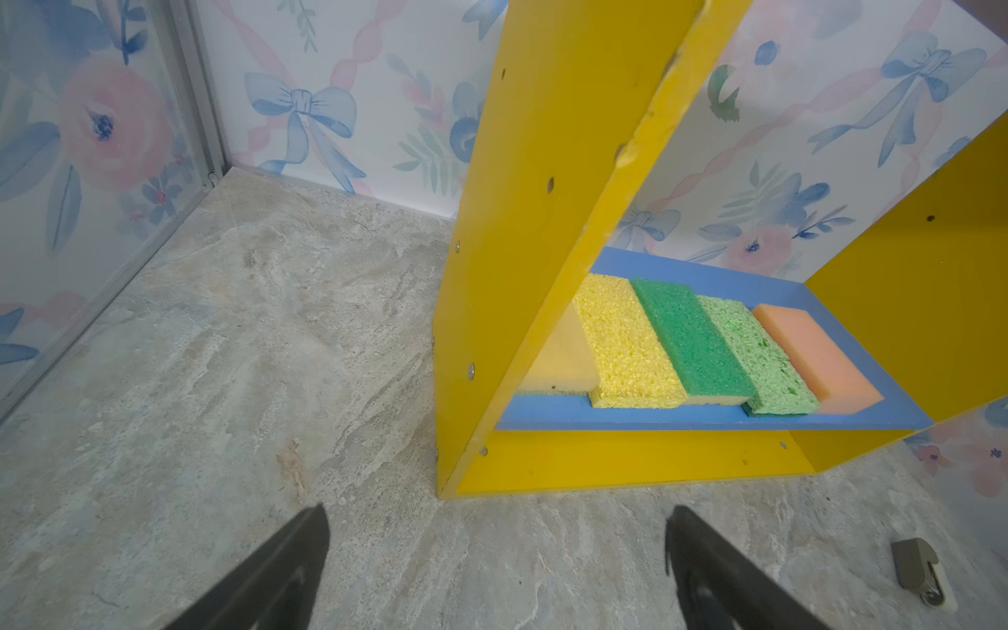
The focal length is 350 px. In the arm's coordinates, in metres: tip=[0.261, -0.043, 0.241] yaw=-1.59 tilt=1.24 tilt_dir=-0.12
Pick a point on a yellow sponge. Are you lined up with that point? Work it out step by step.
Yellow sponge: pixel (638, 379)
Where the gripper would land if lowered straight down: (399, 629)
Gap right in the image ≈ 0.133 m
Gap up in the image ≈ 0.122 m
Image right, in the arm's axes = (cos(yaw), sin(yaw)) = (cos(-1.59), sin(-1.59)) = (-0.019, -1.000)
Image up, in the arm's axes = (-sin(yaw), cos(yaw)) = (1.000, -0.019)
Move = gap right × image right + gap up × image up = 0.133 × (-0.019, -1.000) + 0.122 × (1.000, -0.019) = (0.119, -0.135) m
Target = tip + move = (0.261, -0.043) + (0.119, -0.135) = (0.380, -0.178) m
Distance to move = √(0.119² + (-0.135)²) = 0.180 m
Lined up (within 0.02 m)? 0.180 ≥ 0.02, so no
